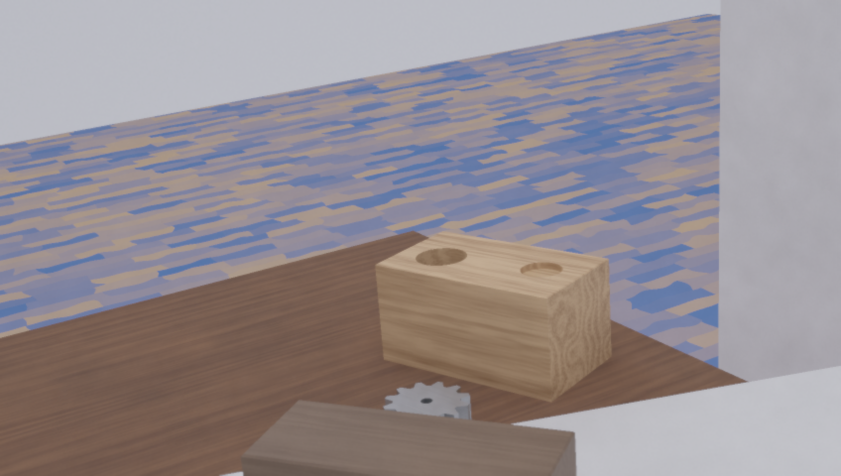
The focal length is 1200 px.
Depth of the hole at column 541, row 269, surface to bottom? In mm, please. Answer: 4
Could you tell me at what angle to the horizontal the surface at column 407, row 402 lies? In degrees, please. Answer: 0
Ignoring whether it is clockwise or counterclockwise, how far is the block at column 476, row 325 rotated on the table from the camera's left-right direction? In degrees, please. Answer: 37
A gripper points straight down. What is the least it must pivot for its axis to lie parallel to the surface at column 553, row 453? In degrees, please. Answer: 89
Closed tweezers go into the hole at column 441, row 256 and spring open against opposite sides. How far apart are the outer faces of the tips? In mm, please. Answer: 27
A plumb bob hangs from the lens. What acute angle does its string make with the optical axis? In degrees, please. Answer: 71
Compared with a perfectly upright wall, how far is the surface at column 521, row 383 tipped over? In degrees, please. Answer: 0
